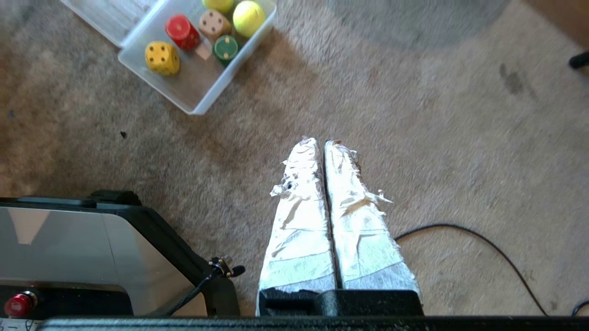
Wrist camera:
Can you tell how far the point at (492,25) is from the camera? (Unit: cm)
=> It's about 66 cm away.
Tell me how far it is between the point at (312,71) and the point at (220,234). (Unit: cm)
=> Roughly 40 cm.
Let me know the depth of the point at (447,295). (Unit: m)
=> It's roughly 0.65 m from the lens.
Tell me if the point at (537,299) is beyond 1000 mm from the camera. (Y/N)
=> N.
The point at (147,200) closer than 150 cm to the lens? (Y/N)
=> Y.
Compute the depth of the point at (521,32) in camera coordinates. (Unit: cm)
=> Around 66 cm.
